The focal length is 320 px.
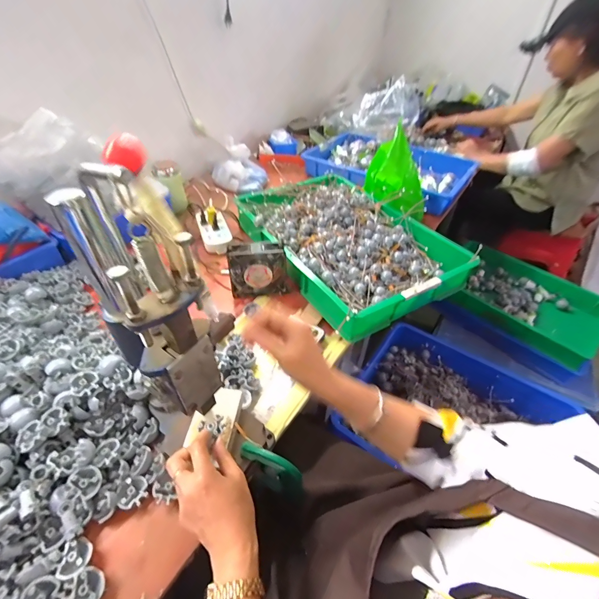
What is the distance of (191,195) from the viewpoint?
1124 mm

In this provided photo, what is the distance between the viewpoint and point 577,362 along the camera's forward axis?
3.757ft

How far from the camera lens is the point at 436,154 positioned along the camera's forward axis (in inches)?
57.36

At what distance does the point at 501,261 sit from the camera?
1.562 m

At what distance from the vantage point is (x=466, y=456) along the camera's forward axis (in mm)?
370

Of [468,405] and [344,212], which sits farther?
[468,405]

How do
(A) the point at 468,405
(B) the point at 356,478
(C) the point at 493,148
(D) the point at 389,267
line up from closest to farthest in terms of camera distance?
(B) the point at 356,478 → (D) the point at 389,267 → (A) the point at 468,405 → (C) the point at 493,148

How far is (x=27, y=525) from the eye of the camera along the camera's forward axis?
0.372m

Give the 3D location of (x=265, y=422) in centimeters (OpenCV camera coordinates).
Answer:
(-5.5, 19.7, 50.8)

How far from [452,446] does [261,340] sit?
0.890ft

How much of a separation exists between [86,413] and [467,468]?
51.1 centimetres

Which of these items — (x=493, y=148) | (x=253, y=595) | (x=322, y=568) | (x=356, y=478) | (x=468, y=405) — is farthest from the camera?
(x=493, y=148)

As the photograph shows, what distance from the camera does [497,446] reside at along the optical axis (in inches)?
12.99

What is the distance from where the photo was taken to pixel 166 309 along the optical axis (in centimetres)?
27.0

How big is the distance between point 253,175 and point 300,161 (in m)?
0.307

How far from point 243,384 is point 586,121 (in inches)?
85.37

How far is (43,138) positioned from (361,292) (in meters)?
0.791

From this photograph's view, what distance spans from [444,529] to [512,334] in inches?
46.81

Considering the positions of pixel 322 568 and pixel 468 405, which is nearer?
pixel 322 568

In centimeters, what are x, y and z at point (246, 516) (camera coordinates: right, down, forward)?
(-6.0, 24.3, 35.6)

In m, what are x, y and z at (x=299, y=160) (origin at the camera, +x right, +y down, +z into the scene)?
(-0.001, -0.595, 1.359)

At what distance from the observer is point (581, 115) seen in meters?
1.596

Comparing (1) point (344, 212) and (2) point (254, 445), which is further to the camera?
(1) point (344, 212)
